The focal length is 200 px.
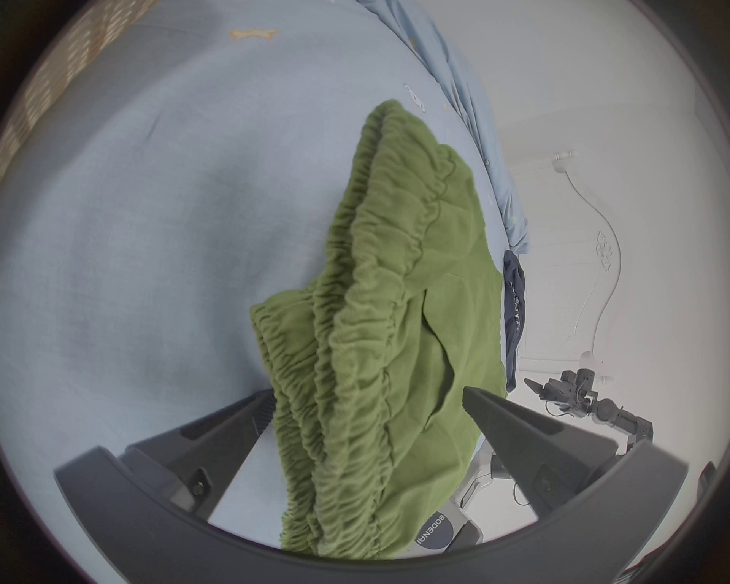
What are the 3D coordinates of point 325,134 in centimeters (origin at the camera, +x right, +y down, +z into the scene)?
(-2.5, -9.9, 10.2)

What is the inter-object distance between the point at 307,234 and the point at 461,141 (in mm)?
499

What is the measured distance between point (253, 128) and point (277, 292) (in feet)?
0.276

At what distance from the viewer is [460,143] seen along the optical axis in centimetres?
35.5

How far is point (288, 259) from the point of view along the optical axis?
0.286 feet

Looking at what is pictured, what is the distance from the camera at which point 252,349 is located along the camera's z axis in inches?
2.89

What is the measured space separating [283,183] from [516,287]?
0.687 meters

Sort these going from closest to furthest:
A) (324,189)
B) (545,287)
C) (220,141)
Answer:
(220,141) < (324,189) < (545,287)

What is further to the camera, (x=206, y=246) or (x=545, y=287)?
(x=545, y=287)

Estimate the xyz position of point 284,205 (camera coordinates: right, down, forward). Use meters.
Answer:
(-0.039, -0.041, 0.086)

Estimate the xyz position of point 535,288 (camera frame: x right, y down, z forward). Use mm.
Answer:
(1004, -19, 941)

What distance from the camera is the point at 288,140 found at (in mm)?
86

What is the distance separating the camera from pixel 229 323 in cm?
6.8

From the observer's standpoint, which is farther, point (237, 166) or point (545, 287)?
point (545, 287)

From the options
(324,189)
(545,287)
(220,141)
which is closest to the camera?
(220,141)

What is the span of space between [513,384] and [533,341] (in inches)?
20.72

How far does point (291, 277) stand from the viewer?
8.8cm

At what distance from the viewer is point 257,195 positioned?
0.251ft

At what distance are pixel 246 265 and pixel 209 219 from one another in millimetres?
24

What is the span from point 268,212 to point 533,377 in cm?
138.3

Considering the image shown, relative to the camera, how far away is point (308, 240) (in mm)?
95

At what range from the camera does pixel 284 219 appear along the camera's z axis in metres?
0.086

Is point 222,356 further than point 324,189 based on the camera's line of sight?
No
